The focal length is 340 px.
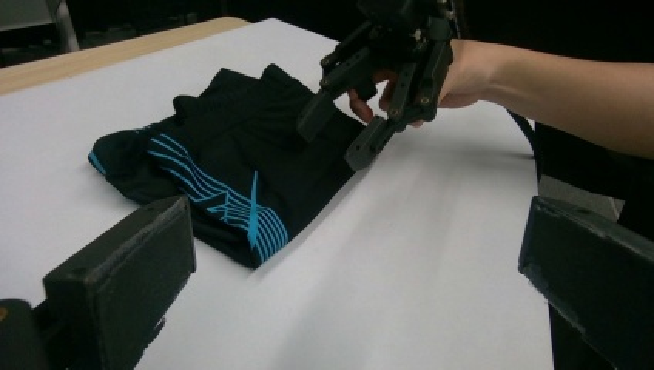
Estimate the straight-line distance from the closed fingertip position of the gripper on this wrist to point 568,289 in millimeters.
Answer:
61

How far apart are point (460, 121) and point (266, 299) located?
377 mm

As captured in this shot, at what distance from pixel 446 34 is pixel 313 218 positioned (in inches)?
6.66

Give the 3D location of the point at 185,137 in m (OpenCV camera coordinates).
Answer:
(-0.118, -0.040, 0.279)

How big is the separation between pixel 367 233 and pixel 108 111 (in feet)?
0.911

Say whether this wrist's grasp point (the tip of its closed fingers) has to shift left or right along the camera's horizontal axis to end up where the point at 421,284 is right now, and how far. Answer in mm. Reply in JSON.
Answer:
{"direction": "right", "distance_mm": 60}

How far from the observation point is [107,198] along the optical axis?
0.248 metres

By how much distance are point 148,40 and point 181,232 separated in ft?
1.812

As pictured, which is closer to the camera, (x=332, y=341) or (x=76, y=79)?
(x=332, y=341)

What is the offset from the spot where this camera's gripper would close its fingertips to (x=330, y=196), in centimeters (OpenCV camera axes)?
(-0.6, 0.2, 17.0)

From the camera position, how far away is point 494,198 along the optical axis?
345 mm

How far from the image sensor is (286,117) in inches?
13.22

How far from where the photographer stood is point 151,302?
0.068m

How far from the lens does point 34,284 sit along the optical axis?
19.1 centimetres

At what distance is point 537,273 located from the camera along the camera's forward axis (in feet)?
0.265

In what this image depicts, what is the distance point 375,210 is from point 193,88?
0.259 m

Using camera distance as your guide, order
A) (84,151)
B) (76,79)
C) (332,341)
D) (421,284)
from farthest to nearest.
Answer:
(76,79), (84,151), (421,284), (332,341)

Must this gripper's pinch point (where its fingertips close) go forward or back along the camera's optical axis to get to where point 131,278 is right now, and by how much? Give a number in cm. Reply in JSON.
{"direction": "back", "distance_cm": 5.2}

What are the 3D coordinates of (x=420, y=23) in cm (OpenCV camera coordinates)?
(6.8, -11.8, 24.3)

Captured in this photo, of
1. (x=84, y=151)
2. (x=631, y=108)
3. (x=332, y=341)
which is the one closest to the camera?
(x=332, y=341)

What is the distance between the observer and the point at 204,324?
193mm

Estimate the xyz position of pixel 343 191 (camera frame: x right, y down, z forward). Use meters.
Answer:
(0.015, 0.006, 0.307)

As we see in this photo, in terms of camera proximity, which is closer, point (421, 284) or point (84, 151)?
point (421, 284)

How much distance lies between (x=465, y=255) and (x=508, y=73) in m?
0.183

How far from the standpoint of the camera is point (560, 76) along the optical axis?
0.317 metres

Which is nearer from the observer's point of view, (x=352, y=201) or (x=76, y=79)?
(x=352, y=201)

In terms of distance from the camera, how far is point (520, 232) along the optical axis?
31.2 cm
